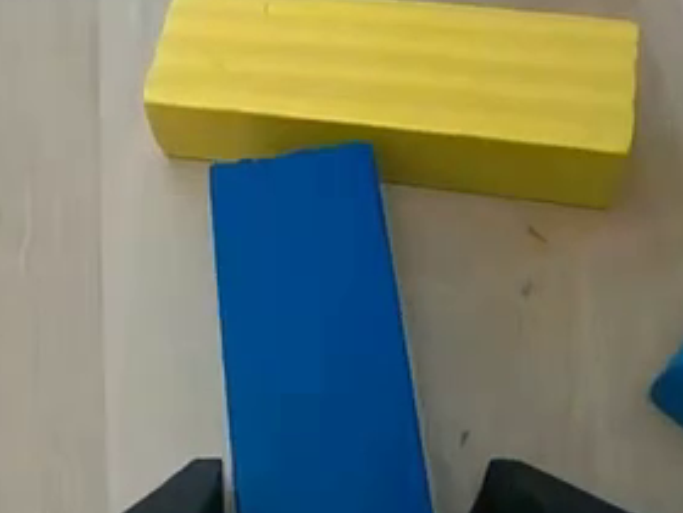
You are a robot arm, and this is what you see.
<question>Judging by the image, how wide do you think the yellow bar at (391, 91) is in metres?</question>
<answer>Roughly 0.024 m.</answer>
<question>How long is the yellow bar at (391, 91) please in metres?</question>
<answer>Maybe 0.065 m.</answer>
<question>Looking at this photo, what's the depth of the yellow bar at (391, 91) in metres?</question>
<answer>Roughly 0.105 m from the viewpoint.</answer>
